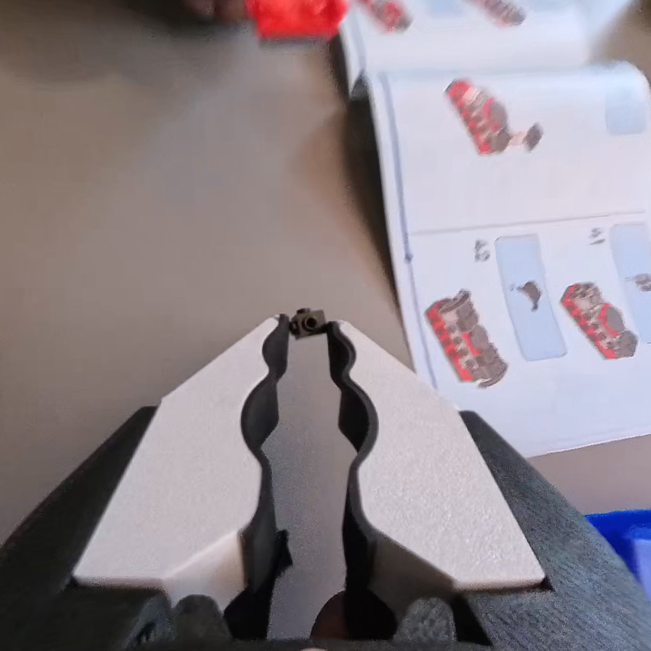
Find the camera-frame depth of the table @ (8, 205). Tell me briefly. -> Close to 19.3 centimeters.
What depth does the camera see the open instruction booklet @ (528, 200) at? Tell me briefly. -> 20.9 centimeters or so.
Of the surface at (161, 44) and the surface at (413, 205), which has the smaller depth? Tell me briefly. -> The surface at (413, 205) is closer to the camera.
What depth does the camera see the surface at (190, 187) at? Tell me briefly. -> 20.7 centimeters from the camera.
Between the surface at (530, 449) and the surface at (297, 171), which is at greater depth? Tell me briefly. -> The surface at (297, 171).
